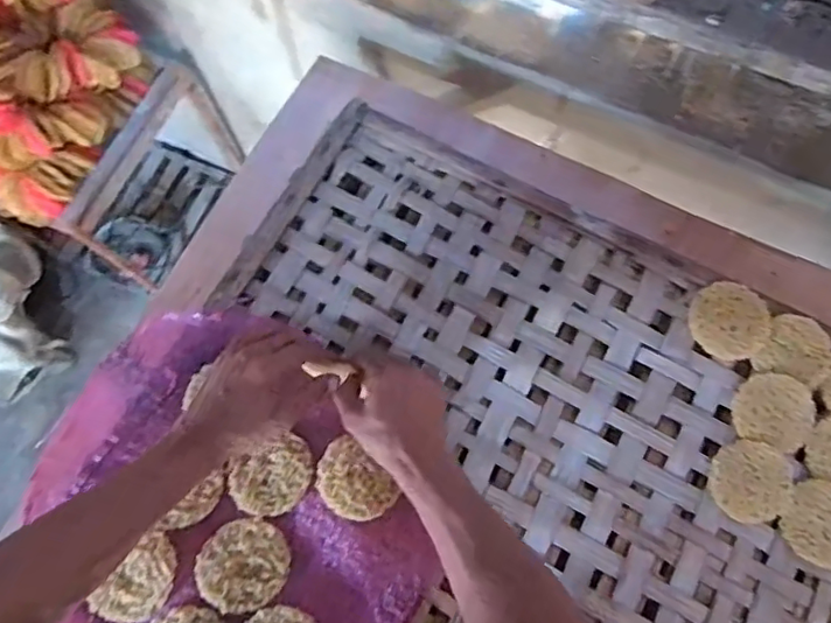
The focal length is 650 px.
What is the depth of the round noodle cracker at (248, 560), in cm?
59.4
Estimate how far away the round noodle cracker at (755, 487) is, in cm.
63.4
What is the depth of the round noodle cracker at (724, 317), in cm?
67.9
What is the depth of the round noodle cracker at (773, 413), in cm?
65.3
